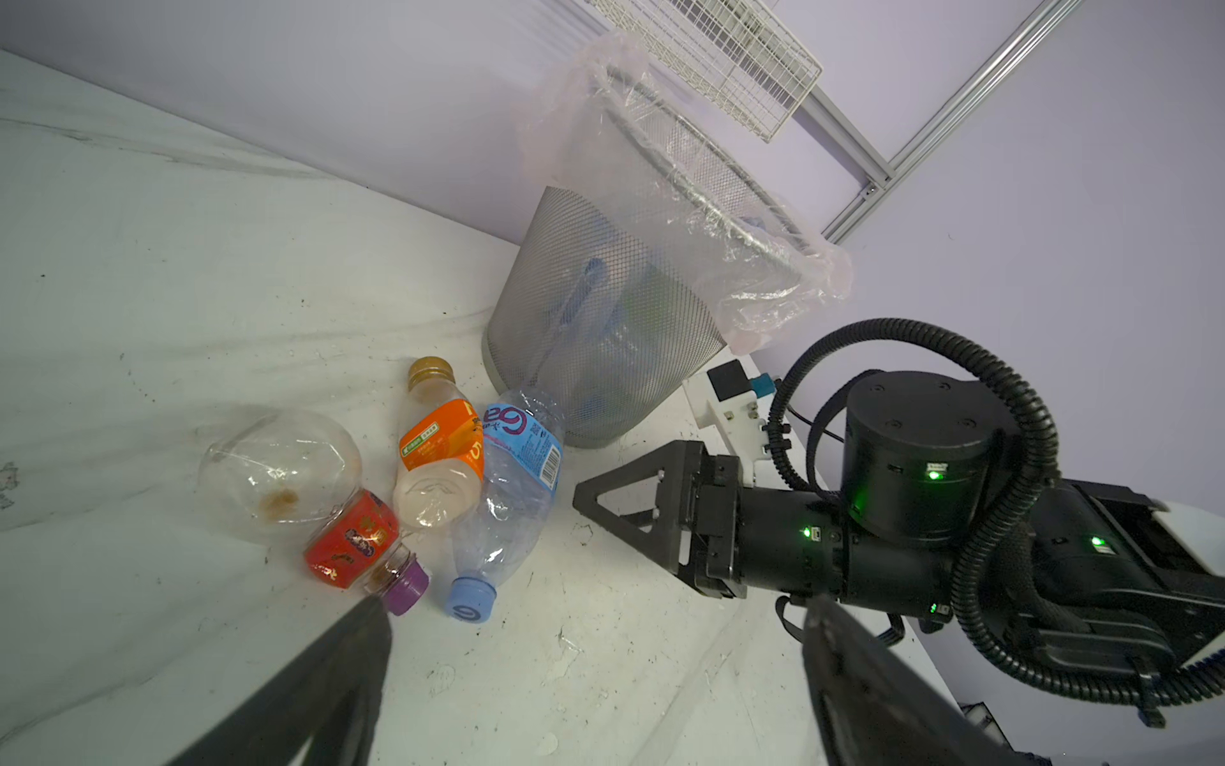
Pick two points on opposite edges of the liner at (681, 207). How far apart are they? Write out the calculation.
Actual span ≈ 25.4 cm
Edges: (555, 78), (791, 320)
Span in pixels = sqrt((791 - 555)^2 + (320 - 78)^2) = 338 px
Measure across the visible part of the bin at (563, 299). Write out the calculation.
Actual span ≈ 33.6 cm
Edges: (526, 383), (725, 152)
Span in pixels = sqrt((725 - 526)^2 + (383 - 152)^2) = 305 px
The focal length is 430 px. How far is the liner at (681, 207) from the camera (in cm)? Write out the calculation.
Depth = focal length * actual span / span in pixels = 430 * 25.4 / 338 = 32.3 cm
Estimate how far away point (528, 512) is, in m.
0.357
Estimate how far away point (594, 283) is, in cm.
35.8
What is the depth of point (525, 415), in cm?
39.2
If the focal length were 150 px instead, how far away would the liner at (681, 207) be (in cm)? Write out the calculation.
Depth = focal length * actual span / span in pixels = 150 * 25.4 / 338 = 11.3 cm
